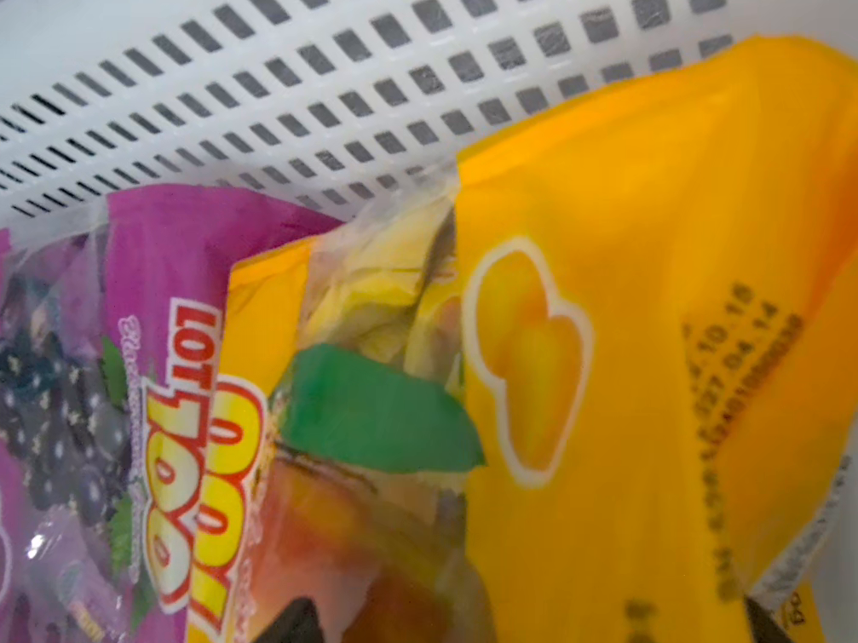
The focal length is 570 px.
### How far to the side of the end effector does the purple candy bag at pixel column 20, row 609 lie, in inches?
Approximately 5.5 in to the left.

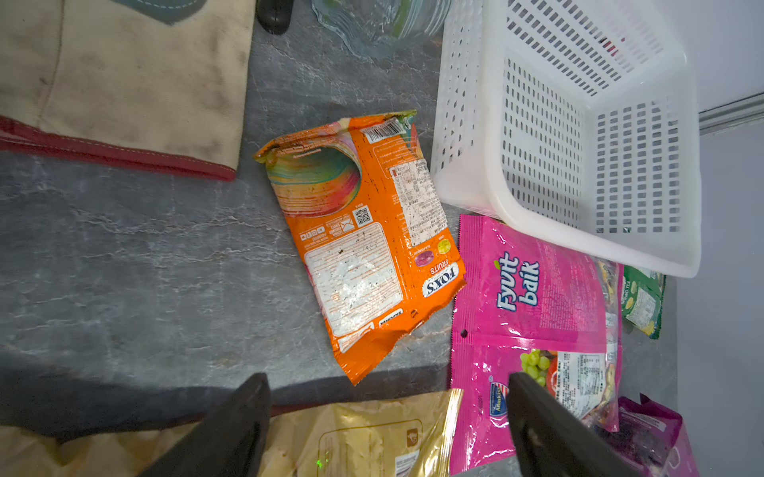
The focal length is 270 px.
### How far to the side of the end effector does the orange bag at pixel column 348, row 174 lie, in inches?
Approximately 1.0 in to the left.

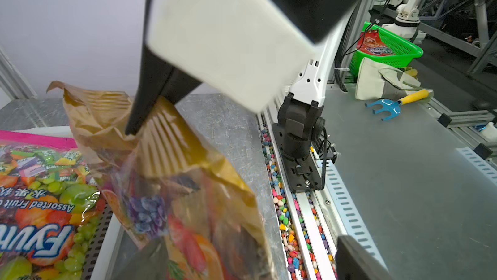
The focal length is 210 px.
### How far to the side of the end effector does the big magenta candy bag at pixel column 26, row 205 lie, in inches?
Approximately 11.2 in to the left.

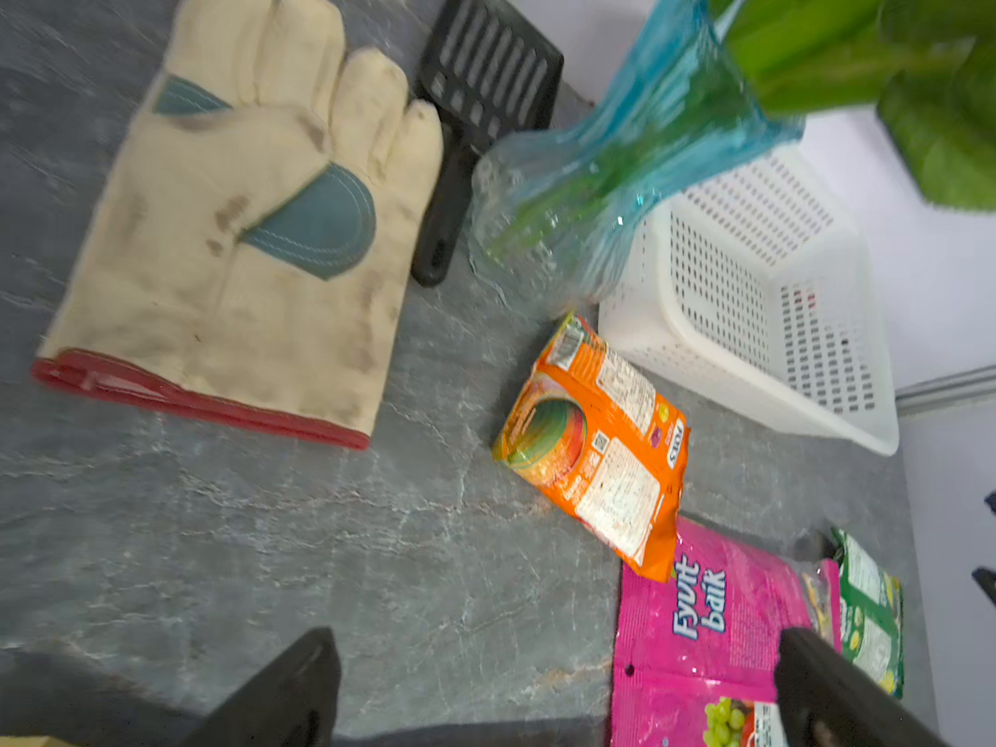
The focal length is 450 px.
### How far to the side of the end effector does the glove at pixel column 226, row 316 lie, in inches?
Approximately 6.1 in to the left.

